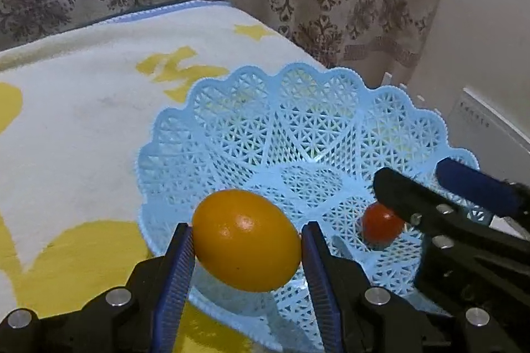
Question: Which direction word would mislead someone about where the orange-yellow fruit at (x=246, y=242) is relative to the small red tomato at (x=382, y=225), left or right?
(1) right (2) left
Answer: (1) right

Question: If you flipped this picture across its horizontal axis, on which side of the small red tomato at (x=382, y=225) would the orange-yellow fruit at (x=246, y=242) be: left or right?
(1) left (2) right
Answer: (1) left

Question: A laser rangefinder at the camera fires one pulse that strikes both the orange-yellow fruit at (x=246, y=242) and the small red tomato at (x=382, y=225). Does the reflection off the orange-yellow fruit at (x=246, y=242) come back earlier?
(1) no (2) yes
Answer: (2) yes

